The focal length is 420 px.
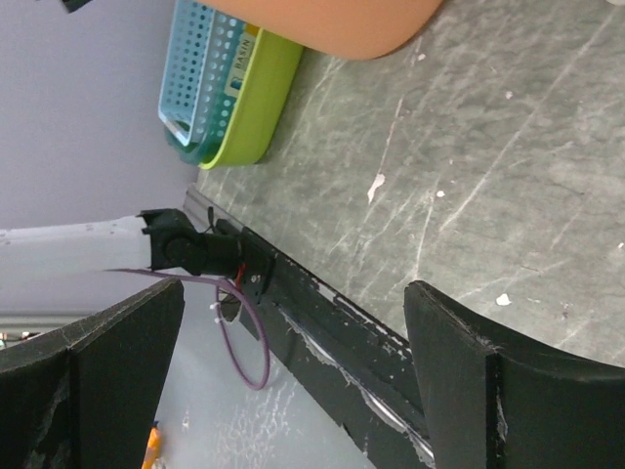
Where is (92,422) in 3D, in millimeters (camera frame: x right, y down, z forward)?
(-46, 39, 87)

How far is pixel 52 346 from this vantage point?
8.4 centimetres

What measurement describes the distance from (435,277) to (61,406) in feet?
1.081

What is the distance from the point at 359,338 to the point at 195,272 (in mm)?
266

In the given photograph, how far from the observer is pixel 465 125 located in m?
0.362

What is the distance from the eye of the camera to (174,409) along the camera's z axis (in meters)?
0.809

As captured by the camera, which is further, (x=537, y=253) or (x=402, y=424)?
(x=402, y=424)

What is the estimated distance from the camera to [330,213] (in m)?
0.496

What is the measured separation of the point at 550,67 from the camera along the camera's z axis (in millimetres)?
309

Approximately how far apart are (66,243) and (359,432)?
0.392 metres

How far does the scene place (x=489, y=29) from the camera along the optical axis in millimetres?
354

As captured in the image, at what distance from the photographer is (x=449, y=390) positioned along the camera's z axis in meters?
0.100

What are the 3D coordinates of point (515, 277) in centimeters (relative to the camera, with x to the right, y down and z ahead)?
(14.9, 3.1, 31.2)

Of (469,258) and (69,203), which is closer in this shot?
(469,258)

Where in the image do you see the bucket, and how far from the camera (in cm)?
(328, 20), 38.0 cm

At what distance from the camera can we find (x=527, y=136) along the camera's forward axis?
1.041ft

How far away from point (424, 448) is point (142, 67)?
0.754m

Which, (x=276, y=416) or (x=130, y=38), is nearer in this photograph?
(x=276, y=416)
